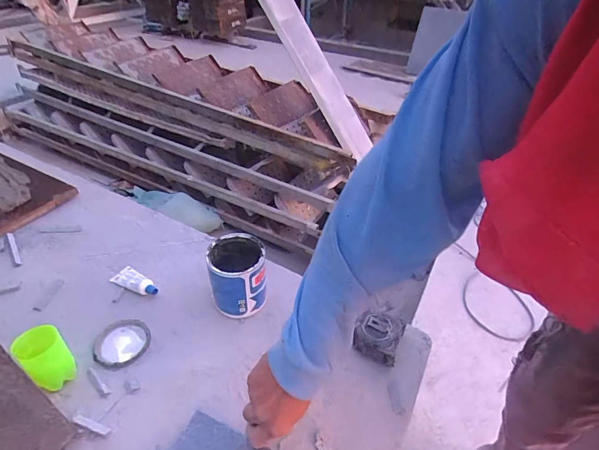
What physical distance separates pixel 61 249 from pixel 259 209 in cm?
110.0

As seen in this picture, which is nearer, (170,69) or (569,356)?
(569,356)

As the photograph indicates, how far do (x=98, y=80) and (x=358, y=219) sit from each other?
2.50 m

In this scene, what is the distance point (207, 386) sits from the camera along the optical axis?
0.56 m

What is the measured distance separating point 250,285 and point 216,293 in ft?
0.23

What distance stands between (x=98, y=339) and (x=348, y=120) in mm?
1440

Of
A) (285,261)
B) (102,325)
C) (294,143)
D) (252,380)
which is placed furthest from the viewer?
(285,261)

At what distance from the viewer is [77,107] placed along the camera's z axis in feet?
7.95

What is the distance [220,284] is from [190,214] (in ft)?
4.62

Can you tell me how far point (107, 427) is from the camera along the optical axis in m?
0.51

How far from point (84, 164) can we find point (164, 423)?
8.186 feet

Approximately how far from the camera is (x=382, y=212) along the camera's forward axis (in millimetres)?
345

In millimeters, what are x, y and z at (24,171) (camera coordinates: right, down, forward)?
(-761, -148, 988)

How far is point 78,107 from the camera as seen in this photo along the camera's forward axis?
2419 millimetres

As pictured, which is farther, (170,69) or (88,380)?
(170,69)

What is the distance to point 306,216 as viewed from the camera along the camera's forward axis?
179.0 centimetres

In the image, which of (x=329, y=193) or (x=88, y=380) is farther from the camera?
(x=329, y=193)

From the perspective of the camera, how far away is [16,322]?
64.5 centimetres

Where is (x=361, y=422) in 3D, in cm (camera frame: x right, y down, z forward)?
(9.1, 29.1, 52.7)

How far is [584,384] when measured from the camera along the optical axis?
0.55 m

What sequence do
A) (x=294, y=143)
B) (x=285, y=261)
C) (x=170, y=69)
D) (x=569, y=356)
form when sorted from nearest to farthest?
(x=569, y=356) < (x=294, y=143) < (x=285, y=261) < (x=170, y=69)

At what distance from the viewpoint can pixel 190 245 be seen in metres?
0.82

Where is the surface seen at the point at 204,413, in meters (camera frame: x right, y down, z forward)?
(-0.138, 0.274, 0.521)
